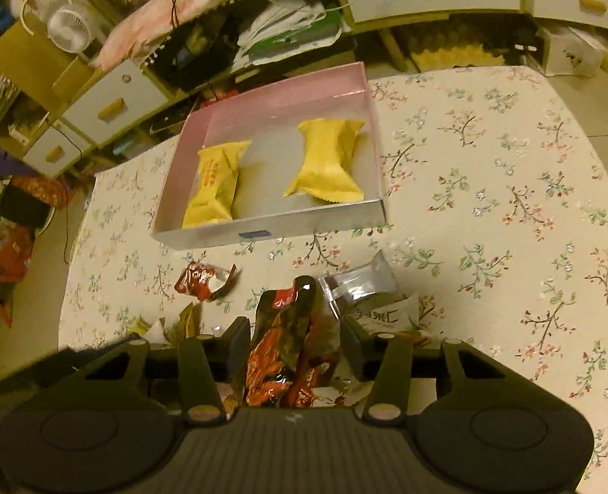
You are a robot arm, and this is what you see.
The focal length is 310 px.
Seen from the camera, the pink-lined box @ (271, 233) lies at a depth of 29.1 cm.
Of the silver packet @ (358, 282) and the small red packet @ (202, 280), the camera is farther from the small red packet.
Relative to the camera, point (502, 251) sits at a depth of 22.2 cm.
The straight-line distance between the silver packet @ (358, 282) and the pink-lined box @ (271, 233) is 9.7 cm.
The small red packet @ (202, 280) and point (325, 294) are 12.1 cm apart.
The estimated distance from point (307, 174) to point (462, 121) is 18.8 cm.
